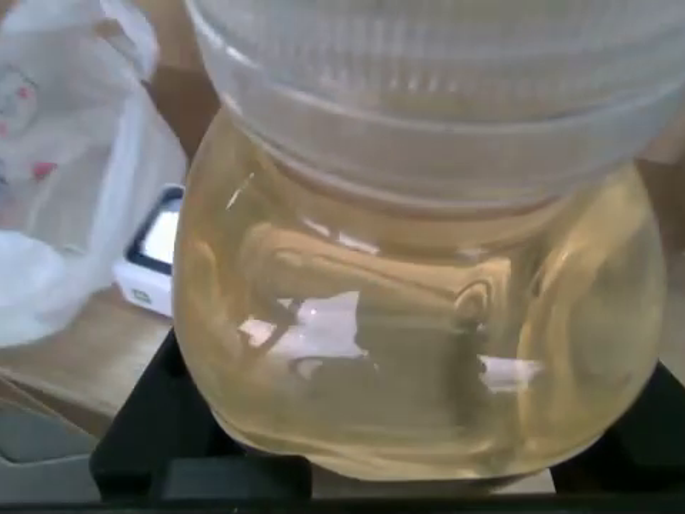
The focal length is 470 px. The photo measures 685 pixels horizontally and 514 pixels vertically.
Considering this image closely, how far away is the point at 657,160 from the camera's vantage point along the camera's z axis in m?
0.569

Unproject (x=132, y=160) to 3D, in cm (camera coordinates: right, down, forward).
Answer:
(-20.3, -9.3, 44.4)

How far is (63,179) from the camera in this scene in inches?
21.73

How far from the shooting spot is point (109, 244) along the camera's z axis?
1.358 ft

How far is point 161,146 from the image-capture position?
0.484m

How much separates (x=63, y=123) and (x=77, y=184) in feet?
0.275

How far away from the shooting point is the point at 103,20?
0.510 meters

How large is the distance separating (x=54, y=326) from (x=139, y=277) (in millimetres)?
114

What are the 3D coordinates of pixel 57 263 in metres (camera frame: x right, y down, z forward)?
(-0.238, 0.005, 0.383)

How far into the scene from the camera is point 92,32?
518 millimetres

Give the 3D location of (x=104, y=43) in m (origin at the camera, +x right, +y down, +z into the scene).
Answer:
(-0.273, -0.245, 0.526)

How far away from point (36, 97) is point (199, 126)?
0.182 metres

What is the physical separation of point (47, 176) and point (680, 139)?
750 mm

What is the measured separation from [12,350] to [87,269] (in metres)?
0.123

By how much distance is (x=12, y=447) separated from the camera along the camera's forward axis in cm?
106.1

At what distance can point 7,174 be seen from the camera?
545 mm

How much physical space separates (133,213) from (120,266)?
5.4cm

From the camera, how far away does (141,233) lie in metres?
0.435
